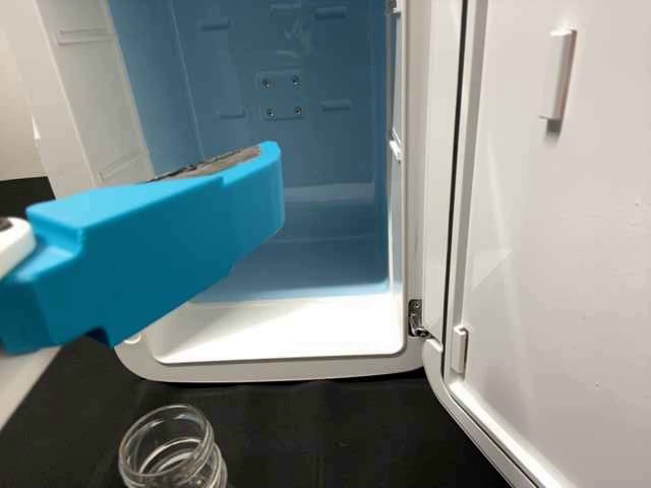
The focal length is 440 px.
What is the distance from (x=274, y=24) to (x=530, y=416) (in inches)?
16.27

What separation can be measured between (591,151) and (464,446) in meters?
0.227

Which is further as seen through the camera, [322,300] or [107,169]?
[322,300]

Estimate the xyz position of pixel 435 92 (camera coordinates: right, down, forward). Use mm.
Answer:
(67, -90, 262)

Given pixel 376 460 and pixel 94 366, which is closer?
pixel 376 460

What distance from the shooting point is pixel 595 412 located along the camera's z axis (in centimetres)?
21.2

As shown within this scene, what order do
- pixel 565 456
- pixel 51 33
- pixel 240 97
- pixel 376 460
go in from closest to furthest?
pixel 565 456
pixel 51 33
pixel 376 460
pixel 240 97

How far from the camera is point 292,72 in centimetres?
47.4

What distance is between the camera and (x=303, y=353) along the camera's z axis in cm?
37.8

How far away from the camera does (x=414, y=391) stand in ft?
1.201

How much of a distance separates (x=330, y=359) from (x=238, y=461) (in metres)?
0.103

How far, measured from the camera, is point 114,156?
0.336 meters

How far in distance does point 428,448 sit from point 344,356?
94 millimetres

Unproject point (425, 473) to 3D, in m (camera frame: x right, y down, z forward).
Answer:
(0.071, 0.156, 0.304)

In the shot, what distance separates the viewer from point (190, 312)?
443mm

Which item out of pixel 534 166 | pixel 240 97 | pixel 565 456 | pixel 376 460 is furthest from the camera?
pixel 240 97

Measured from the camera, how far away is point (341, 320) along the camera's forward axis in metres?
0.412

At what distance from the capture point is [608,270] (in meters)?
0.188

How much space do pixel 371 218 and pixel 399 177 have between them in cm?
23.2

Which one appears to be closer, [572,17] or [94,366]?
[572,17]

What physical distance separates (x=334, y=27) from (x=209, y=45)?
130 mm

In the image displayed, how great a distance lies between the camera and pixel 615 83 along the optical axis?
0.168 meters

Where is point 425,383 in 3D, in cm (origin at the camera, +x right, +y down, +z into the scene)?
(8.7, 11.6, 37.2)
